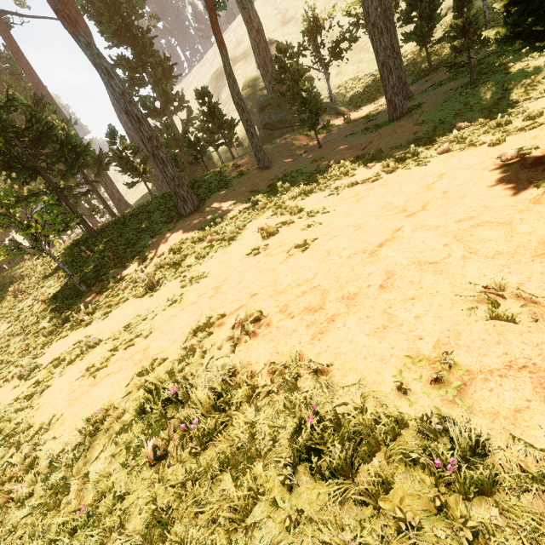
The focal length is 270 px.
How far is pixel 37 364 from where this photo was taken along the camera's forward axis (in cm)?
812

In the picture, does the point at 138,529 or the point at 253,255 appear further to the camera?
the point at 253,255

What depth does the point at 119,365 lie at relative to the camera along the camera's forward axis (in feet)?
18.4

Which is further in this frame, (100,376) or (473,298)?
(100,376)

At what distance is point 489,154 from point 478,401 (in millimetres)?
8452

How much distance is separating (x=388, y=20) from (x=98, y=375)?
2343 cm

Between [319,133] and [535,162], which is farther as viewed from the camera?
[319,133]

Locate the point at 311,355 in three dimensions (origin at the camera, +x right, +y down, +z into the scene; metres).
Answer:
(0.47, 1.01, 3.30)

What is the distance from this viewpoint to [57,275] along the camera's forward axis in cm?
1644

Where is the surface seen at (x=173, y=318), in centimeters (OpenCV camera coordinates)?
(-235, 110, 646)

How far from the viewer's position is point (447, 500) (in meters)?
1.74

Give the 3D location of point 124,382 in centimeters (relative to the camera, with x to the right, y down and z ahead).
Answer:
(-264, 197, 487)

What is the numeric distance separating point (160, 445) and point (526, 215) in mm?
6120

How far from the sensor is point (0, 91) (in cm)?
3447

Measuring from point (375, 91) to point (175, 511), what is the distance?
3338 cm

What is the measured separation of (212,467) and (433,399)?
2.07m

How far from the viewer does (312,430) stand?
2.22 meters

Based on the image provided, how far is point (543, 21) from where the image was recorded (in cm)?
486

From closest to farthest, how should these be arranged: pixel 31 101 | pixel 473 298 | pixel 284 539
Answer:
pixel 284 539
pixel 473 298
pixel 31 101

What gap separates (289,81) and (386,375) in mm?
24703

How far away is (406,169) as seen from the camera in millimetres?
9789

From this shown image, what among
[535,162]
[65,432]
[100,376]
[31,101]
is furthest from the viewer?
[31,101]

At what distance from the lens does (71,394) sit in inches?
215
